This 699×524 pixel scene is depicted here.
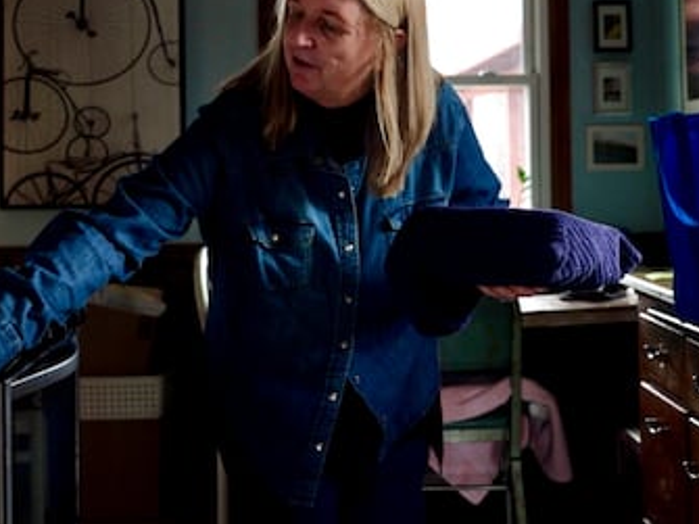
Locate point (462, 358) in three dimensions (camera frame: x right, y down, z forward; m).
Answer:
(0.35, 0.29, 3.31)

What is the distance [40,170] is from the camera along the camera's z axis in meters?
3.94

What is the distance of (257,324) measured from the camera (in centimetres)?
149

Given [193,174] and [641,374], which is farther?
[641,374]

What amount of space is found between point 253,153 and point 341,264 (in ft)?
0.65

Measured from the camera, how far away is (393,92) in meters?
1.49

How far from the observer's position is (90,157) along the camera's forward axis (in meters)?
3.93

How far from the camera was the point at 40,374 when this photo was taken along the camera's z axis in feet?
5.61

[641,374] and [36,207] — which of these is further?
[36,207]

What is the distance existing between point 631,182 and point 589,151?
0.65 feet

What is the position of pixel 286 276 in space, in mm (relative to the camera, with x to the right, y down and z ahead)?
(-87, 20, 1481)

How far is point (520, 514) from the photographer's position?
10.6 ft

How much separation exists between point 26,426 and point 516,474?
1.94 m

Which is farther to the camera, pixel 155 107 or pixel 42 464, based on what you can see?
pixel 155 107

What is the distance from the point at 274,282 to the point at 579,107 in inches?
112

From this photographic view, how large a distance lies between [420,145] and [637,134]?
278cm

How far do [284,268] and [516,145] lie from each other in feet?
9.25

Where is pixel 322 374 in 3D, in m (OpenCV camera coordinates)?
(-0.04, 0.15, 1.48)

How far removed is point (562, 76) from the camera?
405 centimetres

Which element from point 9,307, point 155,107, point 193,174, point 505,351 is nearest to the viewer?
point 9,307

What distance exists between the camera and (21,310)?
1249 mm

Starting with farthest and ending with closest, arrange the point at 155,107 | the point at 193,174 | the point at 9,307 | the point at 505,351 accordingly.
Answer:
the point at 155,107 > the point at 505,351 > the point at 193,174 > the point at 9,307

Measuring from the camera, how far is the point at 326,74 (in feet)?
4.76
